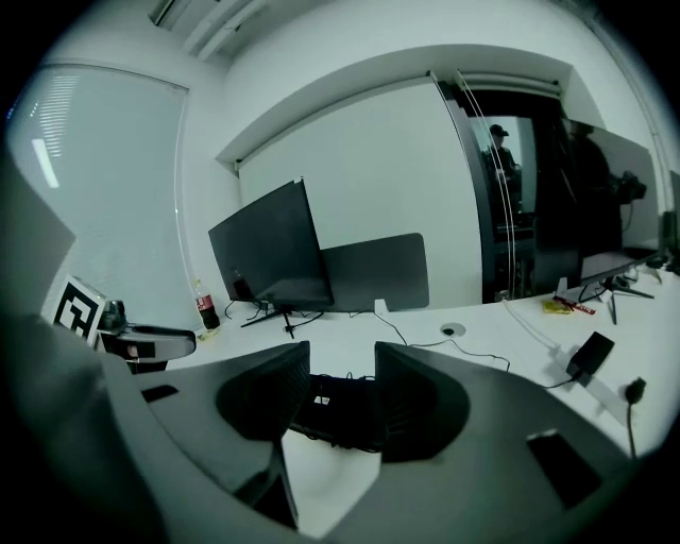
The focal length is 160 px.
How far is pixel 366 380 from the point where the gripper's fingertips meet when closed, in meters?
0.220

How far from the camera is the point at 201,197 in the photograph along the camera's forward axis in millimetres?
751

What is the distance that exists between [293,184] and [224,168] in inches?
38.18

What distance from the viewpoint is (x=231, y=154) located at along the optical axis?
0.838 m

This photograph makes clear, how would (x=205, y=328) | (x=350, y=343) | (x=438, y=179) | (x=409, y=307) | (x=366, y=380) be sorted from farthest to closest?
(x=205, y=328) > (x=438, y=179) > (x=409, y=307) > (x=350, y=343) > (x=366, y=380)

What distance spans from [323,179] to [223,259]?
0.612 m

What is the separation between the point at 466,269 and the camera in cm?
56.8

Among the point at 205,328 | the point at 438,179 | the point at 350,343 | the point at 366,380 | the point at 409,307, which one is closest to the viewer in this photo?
the point at 366,380

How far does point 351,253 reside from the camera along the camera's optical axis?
0.520 meters

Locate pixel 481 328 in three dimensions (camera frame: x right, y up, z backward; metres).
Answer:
(0.354, -0.157, -0.316)

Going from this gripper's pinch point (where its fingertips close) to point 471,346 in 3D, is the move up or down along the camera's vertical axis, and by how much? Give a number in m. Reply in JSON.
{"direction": "down", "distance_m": 0.125}

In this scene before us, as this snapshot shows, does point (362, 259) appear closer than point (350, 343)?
No

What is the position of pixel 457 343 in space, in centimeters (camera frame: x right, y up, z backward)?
(26.6, -17.7, -30.4)

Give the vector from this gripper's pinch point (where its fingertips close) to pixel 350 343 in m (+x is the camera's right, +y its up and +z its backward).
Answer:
(0.029, -0.158, -0.310)

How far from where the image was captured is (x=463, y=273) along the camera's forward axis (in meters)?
0.576

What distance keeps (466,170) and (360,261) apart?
57.3 centimetres

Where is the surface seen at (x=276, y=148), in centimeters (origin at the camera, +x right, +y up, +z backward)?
(-38.3, 70.0, -78.4)

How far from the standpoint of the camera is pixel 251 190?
920mm

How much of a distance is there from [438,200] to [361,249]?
15.28 inches

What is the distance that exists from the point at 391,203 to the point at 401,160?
0.187 metres

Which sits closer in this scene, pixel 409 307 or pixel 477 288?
pixel 409 307

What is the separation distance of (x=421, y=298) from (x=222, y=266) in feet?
2.818

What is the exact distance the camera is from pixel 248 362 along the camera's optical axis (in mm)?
61

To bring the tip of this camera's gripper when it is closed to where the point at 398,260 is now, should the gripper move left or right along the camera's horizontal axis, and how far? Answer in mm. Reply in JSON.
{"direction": "right", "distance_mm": 178}

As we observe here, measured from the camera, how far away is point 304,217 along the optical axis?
0.413 metres

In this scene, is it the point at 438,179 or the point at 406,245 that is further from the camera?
the point at 438,179

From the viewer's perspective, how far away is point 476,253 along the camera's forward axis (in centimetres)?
54.2
